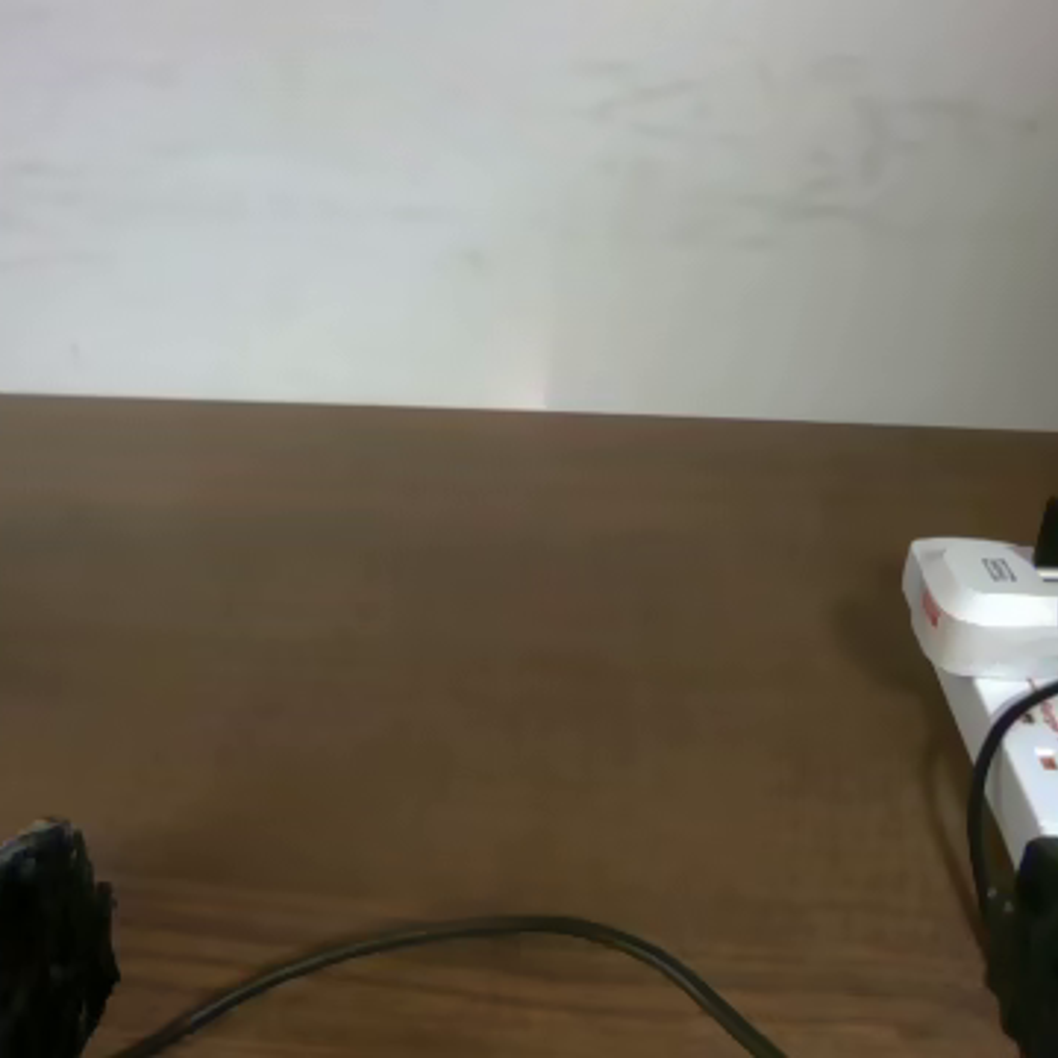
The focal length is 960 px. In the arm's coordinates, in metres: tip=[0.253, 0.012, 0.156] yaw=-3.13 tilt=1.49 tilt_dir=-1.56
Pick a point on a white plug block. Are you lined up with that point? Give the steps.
White plug block: pixel (1009, 601)
Where the gripper would land, going straight down: below the picture
Offset right in the picture ≈ 0.162 m
Offset up in the picture ≈ 0.222 m
Picture right, in the arm's axes = (cos(yaw), sin(yaw)) = (cos(-3.13), sin(-3.13)) = (-1.000, -0.012)
Picture up, in the arm's axes = (-sin(yaw), cos(yaw)) = (0.012, -1.000)
Move = offset right × picture right + offset up × picture up = 0.162 × (-1.000, -0.012) + 0.222 × (0.012, -1.000) = (-0.159, -0.224) m
New position = tip + move = (0.253, 0.012) + (-0.159, -0.224) = (0.094, -0.212) m
Distance to move = √((-0.159)² + (-0.224)²) = 0.275 m
Lined up (within 0.02 m)? 0.275 ≥ 0.02, so no
